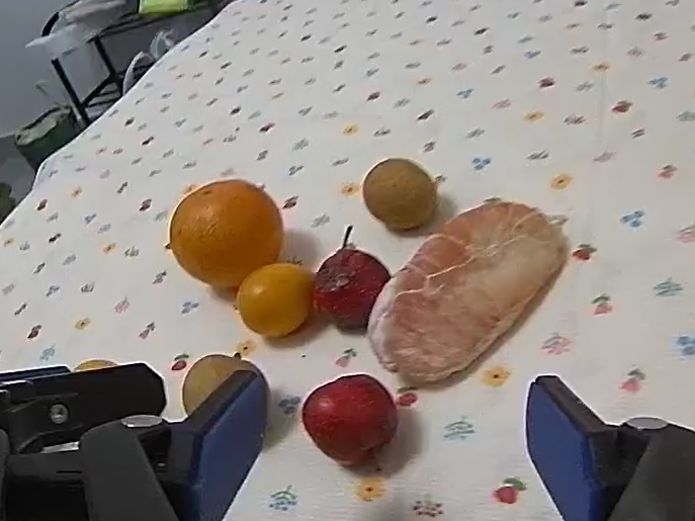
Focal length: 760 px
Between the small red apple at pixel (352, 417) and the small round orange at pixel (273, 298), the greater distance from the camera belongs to the small round orange.
